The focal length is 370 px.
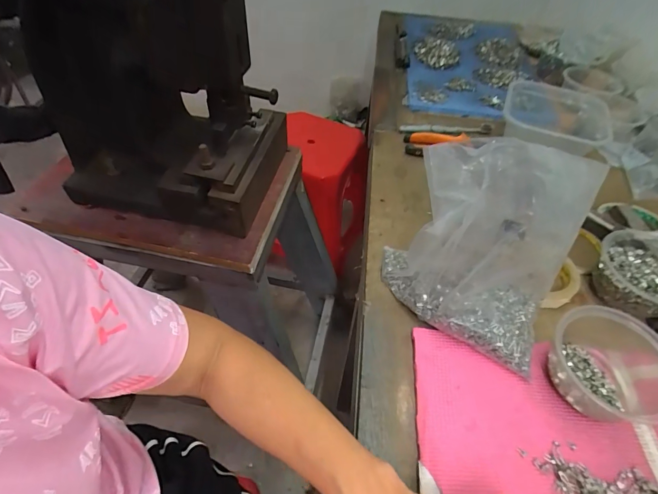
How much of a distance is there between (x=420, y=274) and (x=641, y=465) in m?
0.271

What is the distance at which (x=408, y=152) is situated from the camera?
66.0 centimetres

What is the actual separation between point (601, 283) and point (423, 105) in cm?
46.0

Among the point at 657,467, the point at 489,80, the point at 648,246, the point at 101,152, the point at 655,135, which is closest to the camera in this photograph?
the point at 657,467

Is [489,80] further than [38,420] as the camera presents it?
Yes

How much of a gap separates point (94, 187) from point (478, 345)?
57.9 cm

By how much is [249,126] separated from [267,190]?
125mm

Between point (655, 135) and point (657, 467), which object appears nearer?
point (657, 467)

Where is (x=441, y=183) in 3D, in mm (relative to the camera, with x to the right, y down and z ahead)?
(116, -66, 385)

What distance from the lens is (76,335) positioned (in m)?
0.230

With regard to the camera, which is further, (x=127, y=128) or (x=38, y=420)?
(x=127, y=128)

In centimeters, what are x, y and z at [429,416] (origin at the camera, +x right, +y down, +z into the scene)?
(10.1, 17.0, 37.3)

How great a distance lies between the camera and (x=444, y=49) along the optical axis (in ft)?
2.816

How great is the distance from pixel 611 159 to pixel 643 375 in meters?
0.450

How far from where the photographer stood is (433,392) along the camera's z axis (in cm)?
38.7

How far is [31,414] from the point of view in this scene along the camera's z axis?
0.210 meters

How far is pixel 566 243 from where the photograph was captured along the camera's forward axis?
38.9 cm

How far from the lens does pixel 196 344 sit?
33.1 centimetres

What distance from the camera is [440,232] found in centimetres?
40.6

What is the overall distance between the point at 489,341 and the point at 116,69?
57.8 centimetres

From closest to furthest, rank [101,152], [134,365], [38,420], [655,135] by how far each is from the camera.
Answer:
[38,420]
[134,365]
[101,152]
[655,135]

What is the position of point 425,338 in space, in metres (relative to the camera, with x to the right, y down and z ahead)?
(0.111, 0.104, 0.425)

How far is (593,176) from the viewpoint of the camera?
373 millimetres
